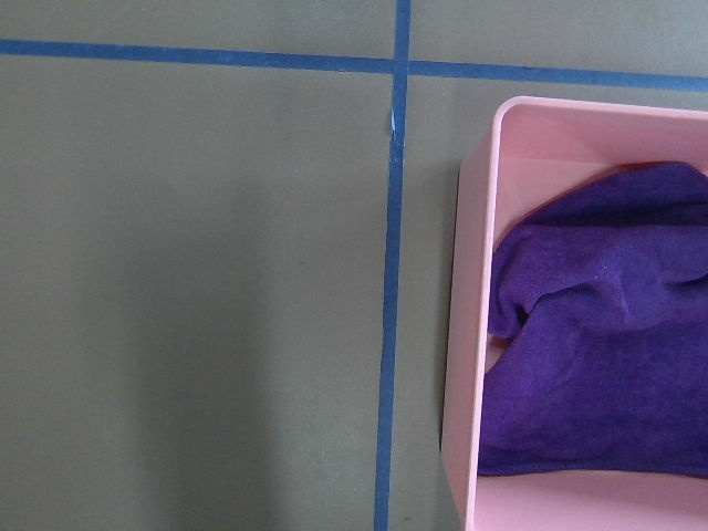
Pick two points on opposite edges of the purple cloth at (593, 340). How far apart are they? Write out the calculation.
Actual size ≈ 20.4 cm
Edges: (593, 184), (593, 468)
Size in pixels = 468 - 184 = 284 px
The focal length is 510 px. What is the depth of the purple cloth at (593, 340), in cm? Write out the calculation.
Distance = focal length * actual size / size in pixels = 510 * 20.4 / 284 = 36.6 cm
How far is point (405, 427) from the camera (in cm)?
36.4
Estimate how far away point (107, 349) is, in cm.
35.1
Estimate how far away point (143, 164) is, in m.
0.35
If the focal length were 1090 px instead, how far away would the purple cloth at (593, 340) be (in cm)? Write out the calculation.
Distance = focal length * actual size / size in pixels = 1090 * 20.4 / 284 = 78.3 cm
